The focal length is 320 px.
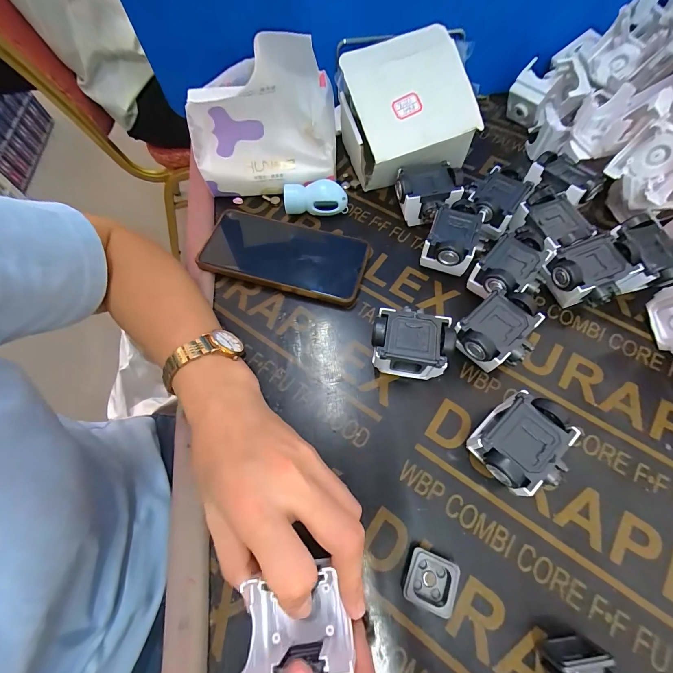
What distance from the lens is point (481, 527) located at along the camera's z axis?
0.731 feet

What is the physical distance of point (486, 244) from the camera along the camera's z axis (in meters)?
0.288

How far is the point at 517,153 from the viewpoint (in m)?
0.388

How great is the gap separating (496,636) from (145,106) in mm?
1058

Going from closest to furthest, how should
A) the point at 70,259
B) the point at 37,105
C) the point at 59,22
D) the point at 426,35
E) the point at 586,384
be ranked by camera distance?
1. the point at 70,259
2. the point at 586,384
3. the point at 426,35
4. the point at 59,22
5. the point at 37,105

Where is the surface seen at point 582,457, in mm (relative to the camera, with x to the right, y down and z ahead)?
(186, 92, 238)

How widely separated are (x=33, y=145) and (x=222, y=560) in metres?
2.387

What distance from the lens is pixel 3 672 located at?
178mm

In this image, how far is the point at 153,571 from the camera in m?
0.321

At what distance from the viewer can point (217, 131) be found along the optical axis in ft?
1.086

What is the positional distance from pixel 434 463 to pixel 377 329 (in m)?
0.112

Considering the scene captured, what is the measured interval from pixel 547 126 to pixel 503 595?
1.438ft

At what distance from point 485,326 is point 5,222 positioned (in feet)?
1.094

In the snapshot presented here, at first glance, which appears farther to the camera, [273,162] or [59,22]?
[59,22]

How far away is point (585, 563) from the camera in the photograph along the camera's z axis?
212mm

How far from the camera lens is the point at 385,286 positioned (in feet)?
1.017

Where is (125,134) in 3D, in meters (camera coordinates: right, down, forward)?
(-0.596, -0.568, 0.890)

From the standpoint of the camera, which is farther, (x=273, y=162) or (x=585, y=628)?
(x=273, y=162)

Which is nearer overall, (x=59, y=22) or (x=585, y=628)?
(x=585, y=628)

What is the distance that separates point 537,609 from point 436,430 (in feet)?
0.401

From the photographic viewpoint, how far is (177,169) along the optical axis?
0.892 m

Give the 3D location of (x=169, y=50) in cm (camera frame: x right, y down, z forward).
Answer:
(-16.8, -28.8, 31.8)

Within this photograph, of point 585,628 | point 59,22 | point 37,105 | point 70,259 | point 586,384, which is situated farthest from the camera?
point 37,105
